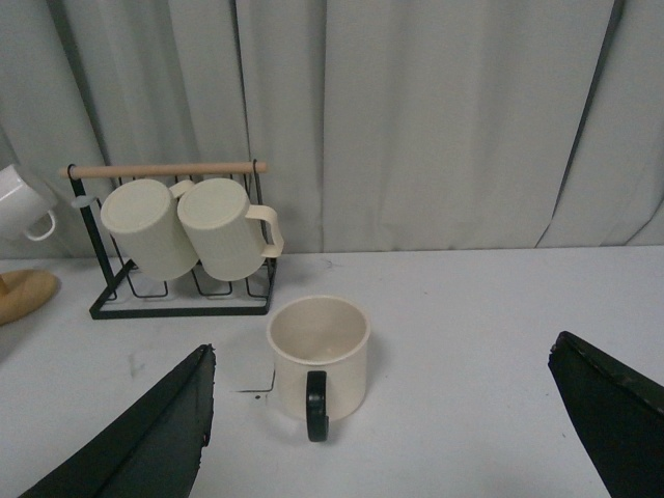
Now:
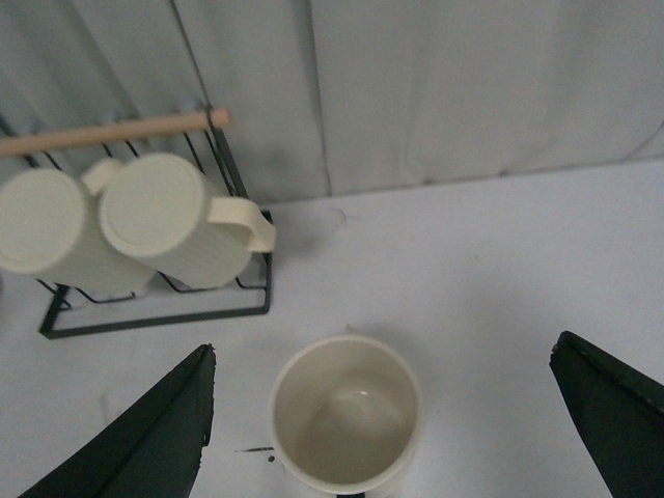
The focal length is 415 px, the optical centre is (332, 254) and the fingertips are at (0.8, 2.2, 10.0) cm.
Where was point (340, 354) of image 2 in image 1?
[320, 313]
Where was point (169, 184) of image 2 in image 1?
[226, 192]
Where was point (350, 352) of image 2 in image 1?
[326, 312]
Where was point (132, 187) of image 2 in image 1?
[202, 192]
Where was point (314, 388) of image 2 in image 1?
[297, 342]
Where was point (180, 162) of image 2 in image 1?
[234, 183]
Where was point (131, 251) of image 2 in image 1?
[193, 226]
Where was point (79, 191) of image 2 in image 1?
[168, 193]
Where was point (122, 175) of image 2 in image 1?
[196, 187]
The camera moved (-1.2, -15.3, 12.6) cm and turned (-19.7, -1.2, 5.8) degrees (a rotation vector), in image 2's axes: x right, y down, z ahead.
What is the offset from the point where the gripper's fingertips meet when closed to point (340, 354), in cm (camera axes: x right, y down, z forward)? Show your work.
Same point in image 1: (320, 313)
Lens distortion: small
With the camera's turn undone = (320, 313) rotated by (19.7, 1.2, -5.8) degrees = (327, 169)
Shift in y = 169 - 354 = -185 px
Pixels from centre = 169 - 254 = -85 px
Depth = (focal length · move down - pixels from centre · move ahead) / shift = (415 · (-15.3) - (-85) · 12.6) / (-185) = (-6349.5 - (-1071)) / (-185) = -5278.5 / (-185) = 28.5 cm
Right of the camera = (x - centre x) · depth / focal length = (340 - 332) · 28.5 / 415 = 0.5 cm
Down from the camera = (y - centre y) · depth / focal length = (354 - 254) · 28.5 / 415 = 6.9 cm
Offset = (right, down, depth) - fingertips = (0.5, 6.9, 28.5) - (0.8, 2.2, 10.0) = (-0.3, 4.7, 18.5) cm
Would the fingertips close on that exact spot? no
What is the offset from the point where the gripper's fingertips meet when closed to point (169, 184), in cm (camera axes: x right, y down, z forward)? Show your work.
Same point in image 1: (226, 192)
Lens distortion: small
With the camera's turn undone = (226, 192) rotated by (19.7, 1.2, -5.8) degrees = (209, 45)
Shift in y = 45 - 184 = -139 px
Pixels from centre = 45 - 254 = -209 px
Depth = (focal length · move down - pixels from centre · move ahead) / shift = (415 · (-15.3) - (-209) · 12.6) / (-139) = (-6349.5 - (-2633.4)) / (-139) = -3716.1 / (-139) = 26.7 cm
Right of the camera = (x - centre x) · depth / focal length = (169 - 332) · 26.7 / 415 = -10.5 cm
Down from the camera = (y - centre y) · depth / focal length = (184 - 254) · 26.7 / 415 = -4.5 cm
Offset = (right, down, depth) - fingertips = (-10.5, -4.5, 26.7) - (0.8, 2.2, 10.0) = (-11.3, -6.7, 16.7) cm
Would the fingertips close on that exact spot? no
